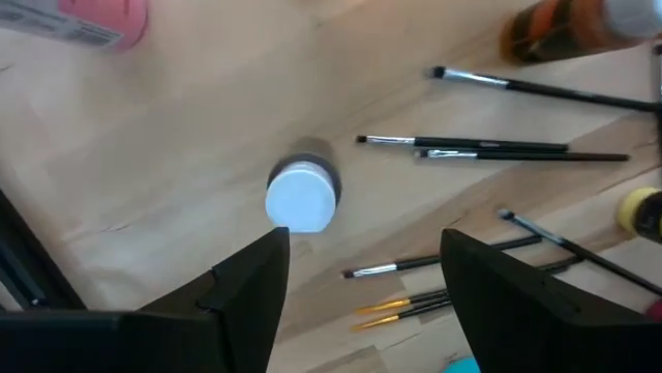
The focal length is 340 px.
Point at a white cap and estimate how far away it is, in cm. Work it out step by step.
Location: (300, 202)
Edges: (266, 197), (335, 197)
Span in pixels = 335 - 266 = 69 px
Real span ~ 2.6 cm
Depth = focal length * real span / span in pixels = 340 * 2.6 / 69 = 12.8 cm
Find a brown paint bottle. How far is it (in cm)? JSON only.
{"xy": [564, 29], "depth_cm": 15.2}
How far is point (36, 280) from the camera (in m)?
0.225
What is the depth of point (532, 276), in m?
0.071
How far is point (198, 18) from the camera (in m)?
0.198
